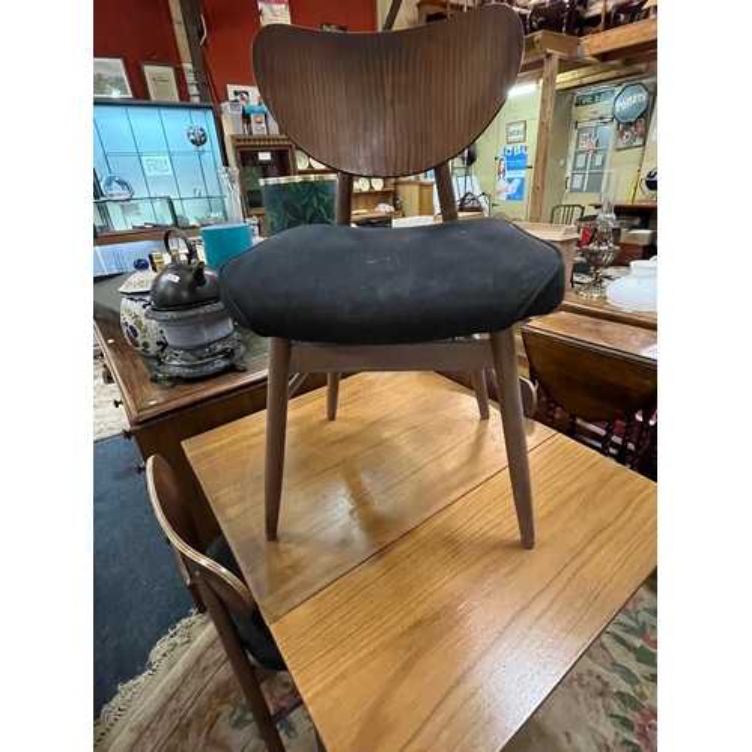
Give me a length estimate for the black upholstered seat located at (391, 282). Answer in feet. Somewhere around 1.6 ft.
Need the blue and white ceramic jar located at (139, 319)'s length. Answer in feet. Somewhere around 0.9 ft.
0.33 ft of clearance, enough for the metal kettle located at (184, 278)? No.
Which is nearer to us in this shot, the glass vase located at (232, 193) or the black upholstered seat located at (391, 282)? The black upholstered seat is closer.
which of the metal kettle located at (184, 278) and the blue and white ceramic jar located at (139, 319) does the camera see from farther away The blue and white ceramic jar is farther.
